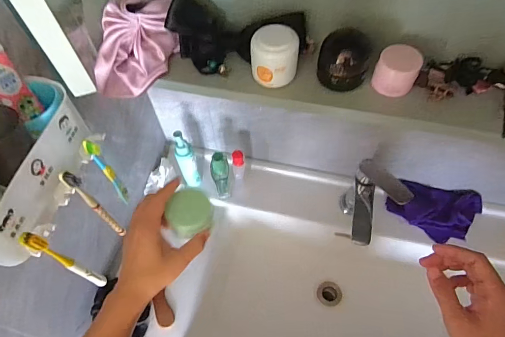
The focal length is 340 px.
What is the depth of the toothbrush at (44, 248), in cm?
41.5
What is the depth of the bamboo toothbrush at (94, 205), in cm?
45.1
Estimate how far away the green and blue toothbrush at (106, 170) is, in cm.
45.8
